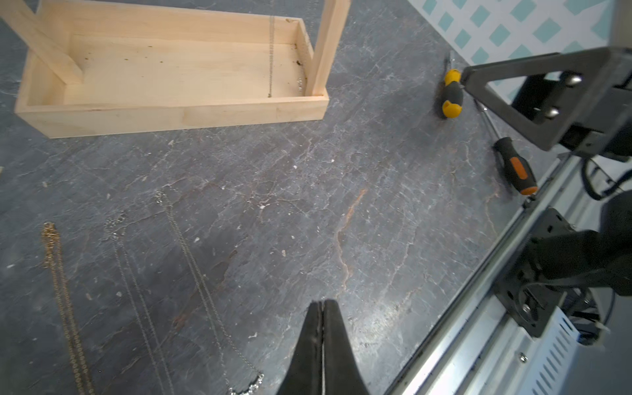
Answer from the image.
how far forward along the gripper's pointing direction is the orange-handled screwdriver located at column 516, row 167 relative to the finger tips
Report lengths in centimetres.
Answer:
26.8 cm
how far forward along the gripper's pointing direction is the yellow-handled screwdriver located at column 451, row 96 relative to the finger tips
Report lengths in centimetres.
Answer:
34.4 cm
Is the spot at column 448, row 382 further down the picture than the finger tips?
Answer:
yes
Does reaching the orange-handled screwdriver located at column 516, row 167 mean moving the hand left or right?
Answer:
right
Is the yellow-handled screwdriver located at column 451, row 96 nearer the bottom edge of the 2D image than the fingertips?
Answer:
no
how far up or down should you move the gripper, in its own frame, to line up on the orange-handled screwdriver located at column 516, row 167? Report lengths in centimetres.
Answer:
down by 3.9 cm
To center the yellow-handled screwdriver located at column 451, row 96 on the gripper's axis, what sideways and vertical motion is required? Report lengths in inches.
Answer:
right by 8.9 in and up by 2.1 in
